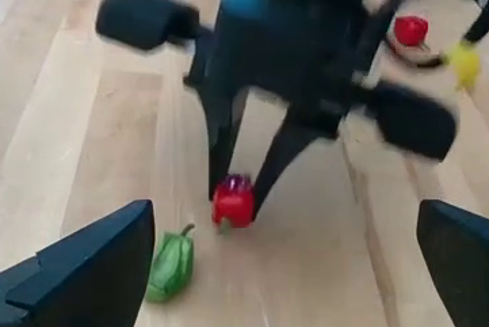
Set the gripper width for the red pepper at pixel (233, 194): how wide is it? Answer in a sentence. Edge to edge, the red pepper at pixel (233, 194) spans 0.023 metres.
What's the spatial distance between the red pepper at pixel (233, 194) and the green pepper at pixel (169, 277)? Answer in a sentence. Between the red pepper at pixel (233, 194) and the green pepper at pixel (169, 277), the distance is 0.055 metres.
